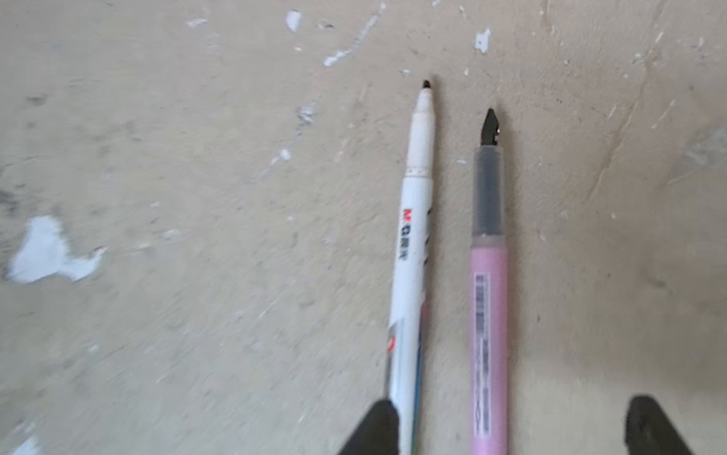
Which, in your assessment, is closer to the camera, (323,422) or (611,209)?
(611,209)

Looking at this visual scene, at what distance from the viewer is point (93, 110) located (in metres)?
0.219

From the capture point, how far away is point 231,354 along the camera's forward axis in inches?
7.62

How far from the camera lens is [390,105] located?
18.6 cm

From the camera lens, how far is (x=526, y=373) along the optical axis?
0.164 meters

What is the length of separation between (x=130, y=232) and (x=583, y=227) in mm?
154

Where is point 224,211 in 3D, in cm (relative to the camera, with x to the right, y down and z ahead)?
(-4.4, -0.7, 20.0)

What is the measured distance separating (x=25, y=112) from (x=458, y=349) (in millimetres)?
177

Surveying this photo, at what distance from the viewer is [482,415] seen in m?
0.159

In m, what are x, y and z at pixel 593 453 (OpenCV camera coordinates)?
(0.069, 0.063, 0.156)

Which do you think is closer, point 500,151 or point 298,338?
point 500,151

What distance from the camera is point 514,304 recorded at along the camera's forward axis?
167mm

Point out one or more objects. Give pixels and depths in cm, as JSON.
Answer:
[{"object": "white marker", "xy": [410, 266], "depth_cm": 16.8}, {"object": "lilac-pink pen", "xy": [487, 362], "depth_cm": 16.0}]

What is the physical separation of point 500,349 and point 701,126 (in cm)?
9.6

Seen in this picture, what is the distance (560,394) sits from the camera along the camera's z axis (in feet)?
0.526

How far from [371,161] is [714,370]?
0.416 feet

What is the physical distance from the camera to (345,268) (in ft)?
0.606
